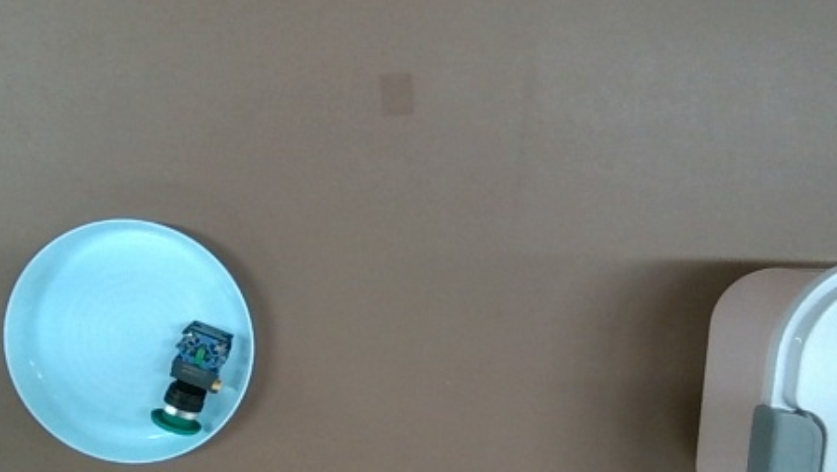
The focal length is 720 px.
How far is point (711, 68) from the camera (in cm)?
52.2
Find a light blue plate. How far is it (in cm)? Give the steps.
Location: (101, 308)
Edge pixels: (4, 341), (252, 341)
Apparent size = 252 − 4 = 248 px
Actual size ≈ 18.4 cm
Depth = focal length × actual size / apparent size = 720 × 18.4 / 248 = 53.4 cm
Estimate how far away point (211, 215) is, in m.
0.539
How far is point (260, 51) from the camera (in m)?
0.521
